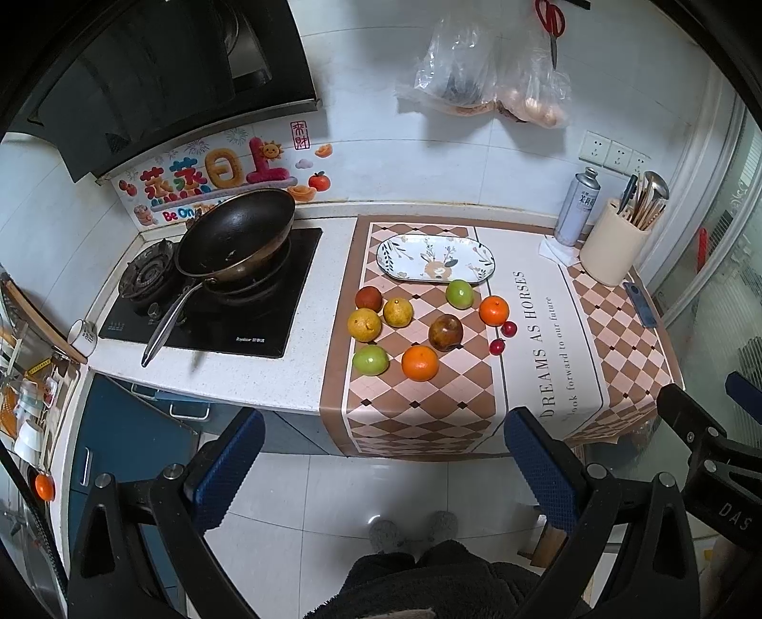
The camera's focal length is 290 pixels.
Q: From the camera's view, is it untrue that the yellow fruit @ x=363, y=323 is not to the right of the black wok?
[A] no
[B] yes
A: B
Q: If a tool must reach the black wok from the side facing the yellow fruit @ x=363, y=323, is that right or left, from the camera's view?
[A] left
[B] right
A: B
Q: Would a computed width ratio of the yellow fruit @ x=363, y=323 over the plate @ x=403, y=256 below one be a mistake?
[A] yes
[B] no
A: B
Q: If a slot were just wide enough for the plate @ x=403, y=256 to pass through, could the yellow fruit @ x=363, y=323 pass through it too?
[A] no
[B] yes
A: B
